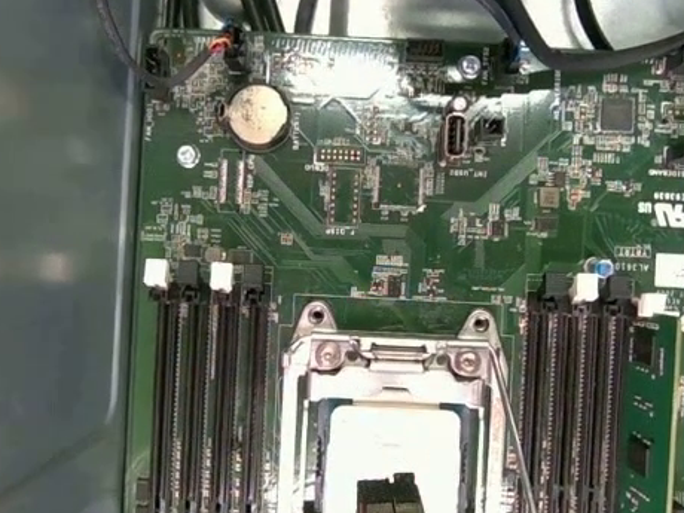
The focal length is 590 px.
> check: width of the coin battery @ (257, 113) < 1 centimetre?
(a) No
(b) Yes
a
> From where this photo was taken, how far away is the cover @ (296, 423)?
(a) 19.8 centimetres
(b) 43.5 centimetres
a
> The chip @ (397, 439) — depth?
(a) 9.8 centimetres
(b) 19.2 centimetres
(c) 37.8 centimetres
b
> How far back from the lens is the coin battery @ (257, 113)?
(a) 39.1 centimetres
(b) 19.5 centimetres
b
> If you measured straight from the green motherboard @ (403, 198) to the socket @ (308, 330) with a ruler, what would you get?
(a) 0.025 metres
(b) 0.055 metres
b
